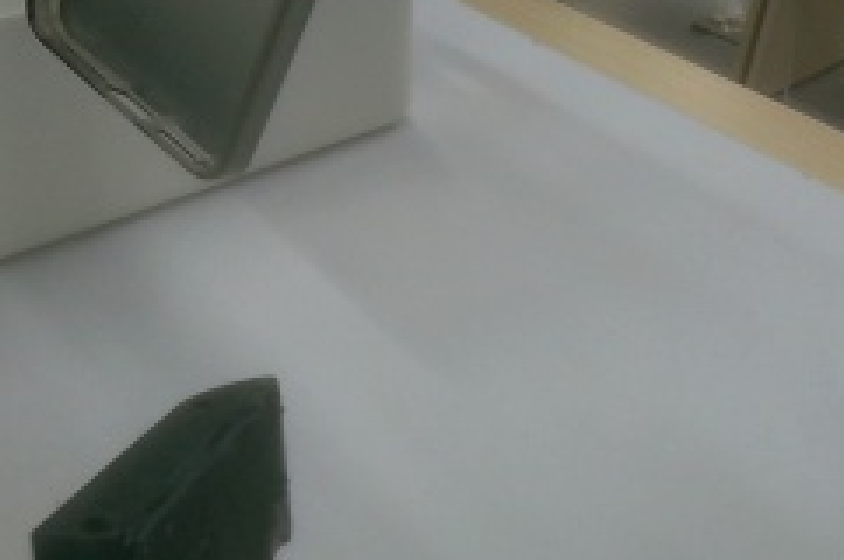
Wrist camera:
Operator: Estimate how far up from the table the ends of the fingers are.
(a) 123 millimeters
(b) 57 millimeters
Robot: a
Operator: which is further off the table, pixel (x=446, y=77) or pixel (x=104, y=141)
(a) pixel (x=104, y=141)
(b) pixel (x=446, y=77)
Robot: a
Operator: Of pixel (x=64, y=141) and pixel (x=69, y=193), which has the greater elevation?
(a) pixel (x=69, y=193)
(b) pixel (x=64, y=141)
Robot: b
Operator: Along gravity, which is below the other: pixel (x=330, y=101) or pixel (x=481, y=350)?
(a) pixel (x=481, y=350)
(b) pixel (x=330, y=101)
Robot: a
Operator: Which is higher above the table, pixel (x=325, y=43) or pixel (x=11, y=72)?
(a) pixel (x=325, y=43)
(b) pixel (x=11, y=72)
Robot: b
